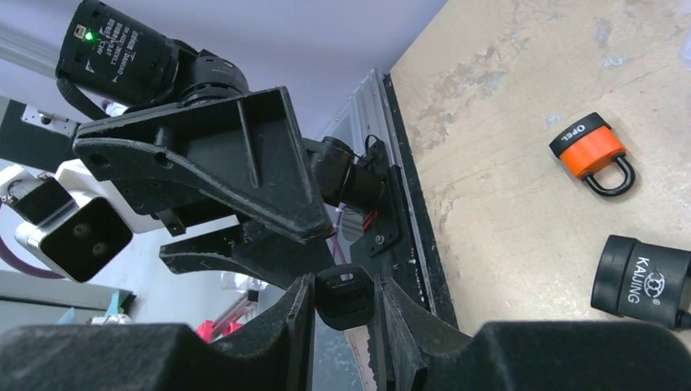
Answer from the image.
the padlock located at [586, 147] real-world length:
7 centimeters
